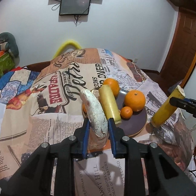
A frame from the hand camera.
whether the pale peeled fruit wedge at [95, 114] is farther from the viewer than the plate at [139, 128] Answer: no
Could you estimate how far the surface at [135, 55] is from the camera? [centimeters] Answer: 159.6
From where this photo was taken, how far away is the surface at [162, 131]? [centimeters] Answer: 22.1
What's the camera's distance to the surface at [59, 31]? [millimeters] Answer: 990
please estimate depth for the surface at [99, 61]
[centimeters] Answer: 51.0
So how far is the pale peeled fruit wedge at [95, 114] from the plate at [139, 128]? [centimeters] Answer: 16.7
